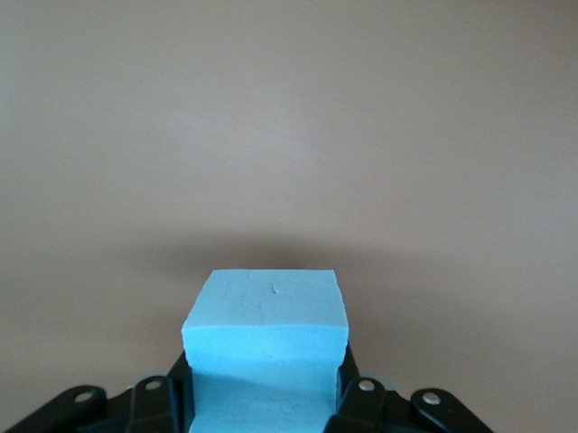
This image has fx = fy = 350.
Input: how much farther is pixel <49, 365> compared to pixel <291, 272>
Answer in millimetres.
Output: Roughly 79 millimeters.
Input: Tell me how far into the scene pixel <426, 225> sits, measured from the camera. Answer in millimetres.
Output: Approximately 253 millimeters.
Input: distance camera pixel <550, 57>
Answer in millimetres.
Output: Roughly 246 millimeters from the viewpoint.
